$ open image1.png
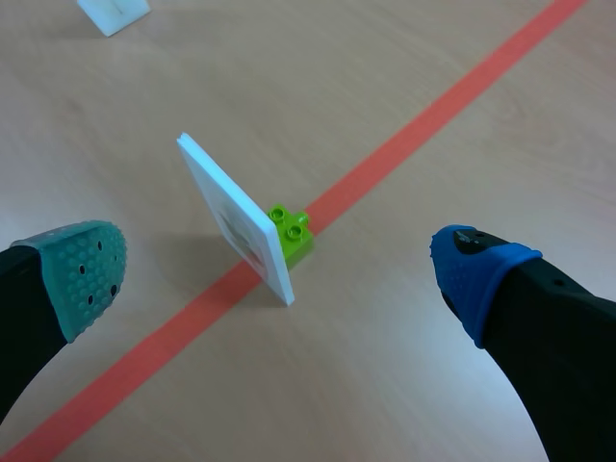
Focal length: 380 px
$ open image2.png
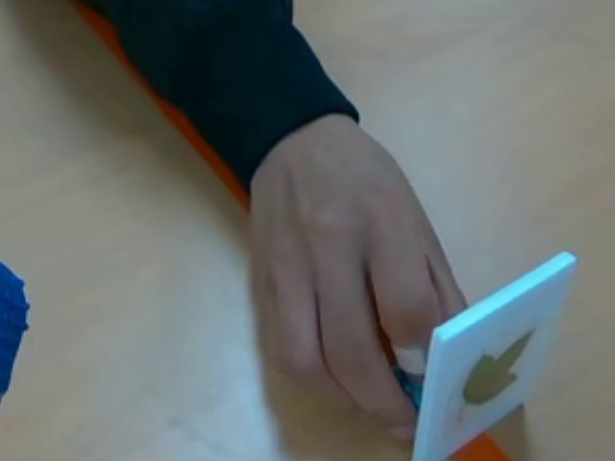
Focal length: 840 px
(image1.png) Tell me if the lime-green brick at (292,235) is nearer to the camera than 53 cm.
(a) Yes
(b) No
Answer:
(a)
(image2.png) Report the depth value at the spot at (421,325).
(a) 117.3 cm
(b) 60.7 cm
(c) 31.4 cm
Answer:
(c)
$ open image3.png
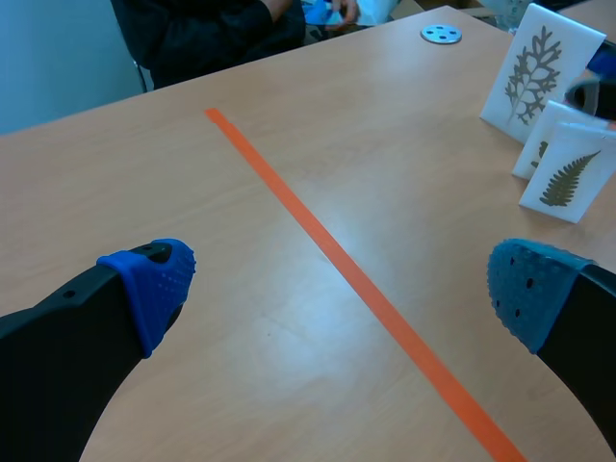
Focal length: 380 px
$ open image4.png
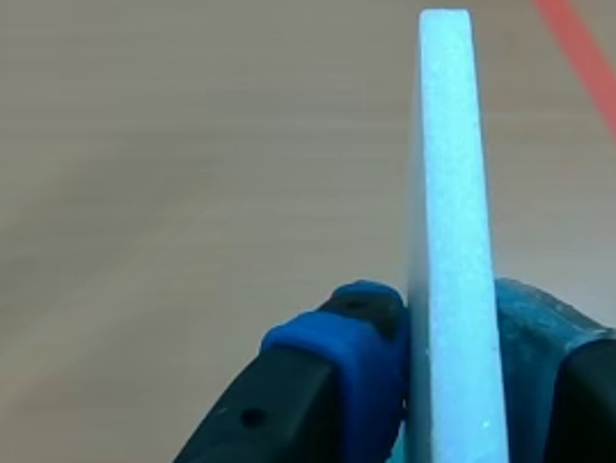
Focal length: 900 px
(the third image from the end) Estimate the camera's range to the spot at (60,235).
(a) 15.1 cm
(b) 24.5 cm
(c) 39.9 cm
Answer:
(c)
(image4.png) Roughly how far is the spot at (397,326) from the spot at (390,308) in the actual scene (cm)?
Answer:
0.4 cm
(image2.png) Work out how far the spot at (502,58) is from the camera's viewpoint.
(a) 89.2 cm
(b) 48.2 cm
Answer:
(b)
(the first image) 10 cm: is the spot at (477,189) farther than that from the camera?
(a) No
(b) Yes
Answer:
(b)
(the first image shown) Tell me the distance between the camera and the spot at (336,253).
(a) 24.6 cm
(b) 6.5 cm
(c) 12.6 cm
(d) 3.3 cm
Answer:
(a)
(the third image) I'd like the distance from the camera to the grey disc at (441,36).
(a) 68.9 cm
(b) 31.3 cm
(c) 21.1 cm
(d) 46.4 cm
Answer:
(a)
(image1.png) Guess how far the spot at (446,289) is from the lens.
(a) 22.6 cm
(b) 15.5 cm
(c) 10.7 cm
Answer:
(c)
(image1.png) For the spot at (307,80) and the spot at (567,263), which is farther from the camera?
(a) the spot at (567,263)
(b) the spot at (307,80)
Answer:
(b)
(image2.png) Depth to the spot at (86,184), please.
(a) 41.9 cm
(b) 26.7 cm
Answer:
(a)
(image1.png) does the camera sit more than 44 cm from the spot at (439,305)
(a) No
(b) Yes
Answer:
(a)
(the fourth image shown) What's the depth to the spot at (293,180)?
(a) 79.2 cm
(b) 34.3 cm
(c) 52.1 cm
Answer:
(b)
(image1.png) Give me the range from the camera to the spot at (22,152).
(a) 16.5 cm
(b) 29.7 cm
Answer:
(b)
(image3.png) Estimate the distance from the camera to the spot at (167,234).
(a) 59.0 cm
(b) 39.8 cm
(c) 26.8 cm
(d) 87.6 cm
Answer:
(b)
